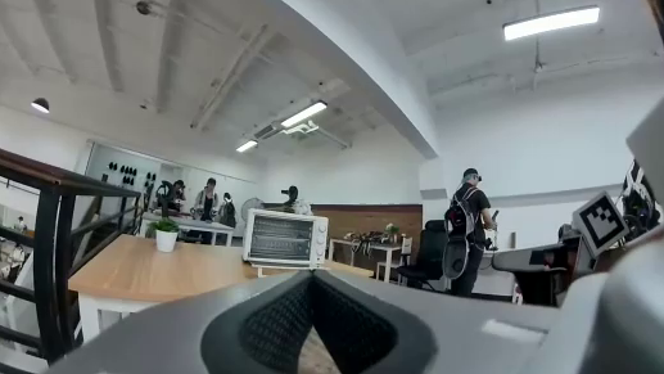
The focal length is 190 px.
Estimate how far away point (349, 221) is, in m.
4.159
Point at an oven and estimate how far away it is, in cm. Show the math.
Position in the image: (287, 237)
Endpoints: (244, 237), (325, 242)
Size in pixels = sqrt((325 - 244)**2 + (242 - 237)**2) = 81 px
Real size ~ 41.9 cm
Depth = focal length * real size / size in pixels = 190 * 41.9 / 81 = 98.3 cm
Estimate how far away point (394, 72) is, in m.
1.886
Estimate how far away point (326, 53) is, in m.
1.275
